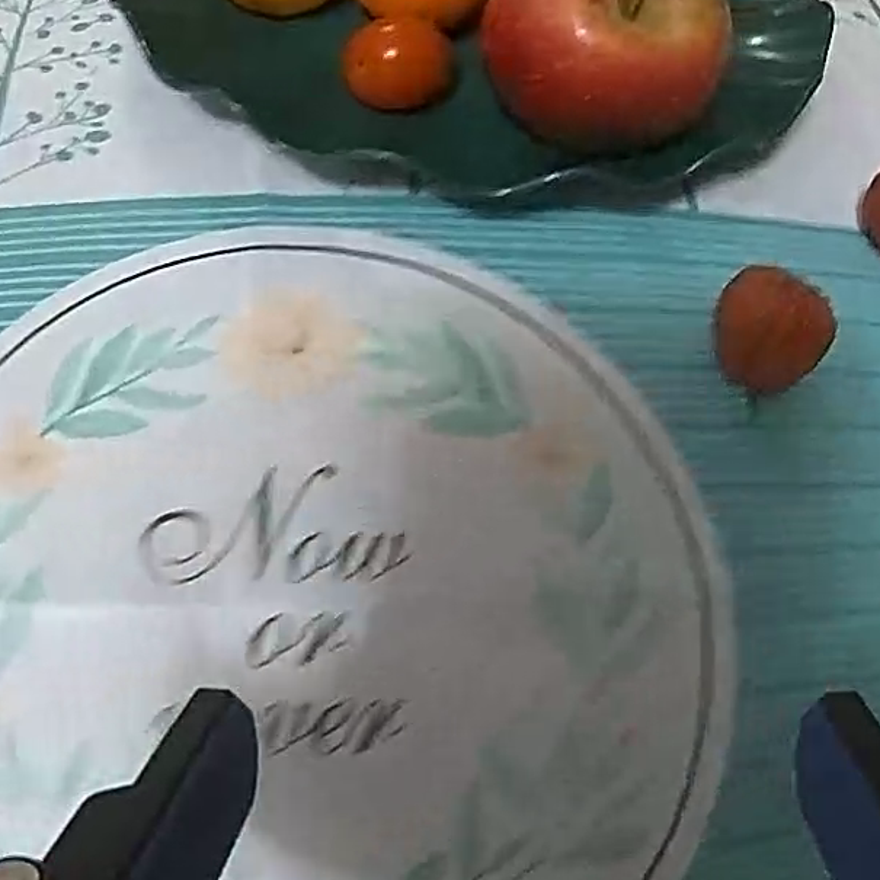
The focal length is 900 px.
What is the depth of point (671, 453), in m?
0.215
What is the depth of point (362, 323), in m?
0.215
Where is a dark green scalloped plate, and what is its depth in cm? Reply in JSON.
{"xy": [266, 70], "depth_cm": 22.9}
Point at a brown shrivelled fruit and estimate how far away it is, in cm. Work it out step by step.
Position in the image: (776, 326)
Edge pixels: (719, 300), (817, 362)
Span in pixels = √((817 - 719)² + (362 - 300)²) = 116 px
Actual span ≈ 2.9 cm
Depth = focal length × actual span / span in pixels = 900 × 2.9 / 116 = 22.5 cm
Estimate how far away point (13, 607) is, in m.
0.173
